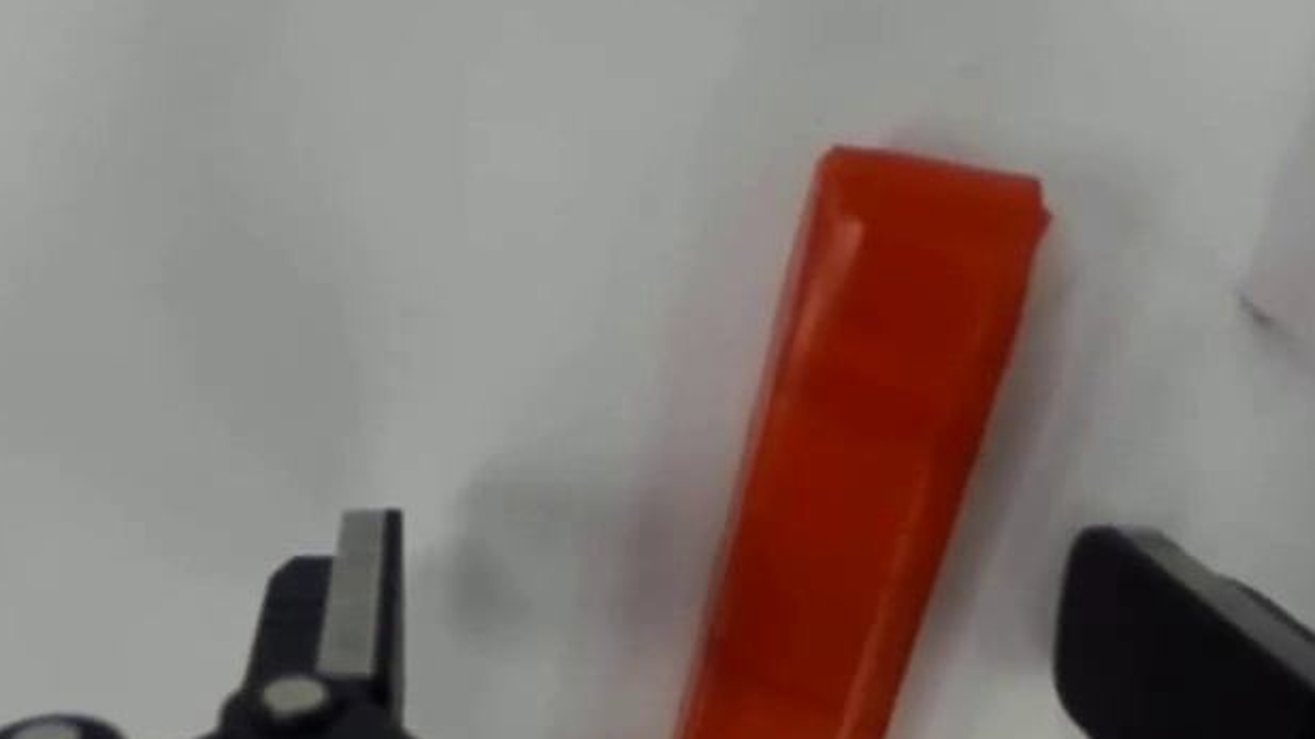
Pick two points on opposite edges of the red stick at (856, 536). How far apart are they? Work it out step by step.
Physical span ≈ 2.2 cm
Endpoints: (733, 505), (947, 560)
Span in pixels = √((947 − 733)² + (560 − 505)²) = 221 px
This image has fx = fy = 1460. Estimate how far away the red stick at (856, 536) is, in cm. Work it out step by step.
Distance from the camera = focal length × physical span ÷ span in pixels = 1460 × 2.2 ÷ 221 = 14.5 cm
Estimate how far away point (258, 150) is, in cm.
15.9
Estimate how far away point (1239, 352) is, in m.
0.148
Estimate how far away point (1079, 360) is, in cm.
15.2
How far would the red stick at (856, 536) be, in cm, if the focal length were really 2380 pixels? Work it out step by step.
Distance from the camera = focal length × physical span ÷ span in pixels = 2380 × 2.2 ÷ 221 = 23.7 cm
